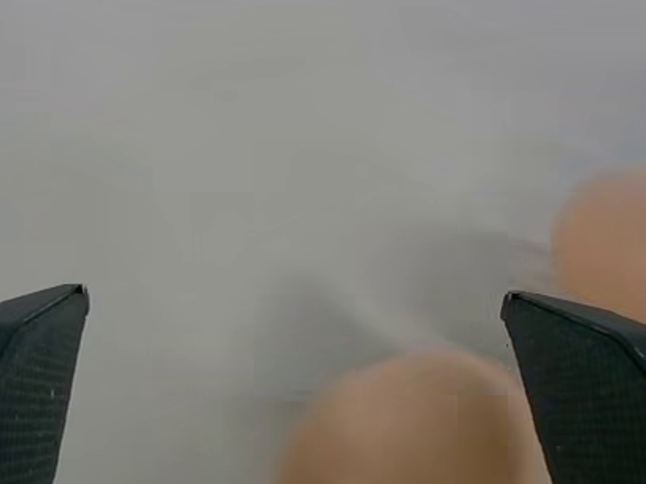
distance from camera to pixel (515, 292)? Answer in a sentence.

The camera sees pixel (515, 292) at a depth of 107 millimeters.

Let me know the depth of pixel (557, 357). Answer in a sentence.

The estimated depth of pixel (557, 357) from the camera is 90 millimeters.

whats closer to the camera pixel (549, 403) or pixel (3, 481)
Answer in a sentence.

Of pixel (549, 403) and pixel (3, 481), the camera is closer to pixel (3, 481).

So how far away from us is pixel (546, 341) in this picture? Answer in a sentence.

From the look of it, pixel (546, 341) is 94 millimeters from the camera.

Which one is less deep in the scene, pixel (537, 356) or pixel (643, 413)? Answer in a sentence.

Of the two, pixel (537, 356) and pixel (643, 413), the one nearest the camera is pixel (643, 413).

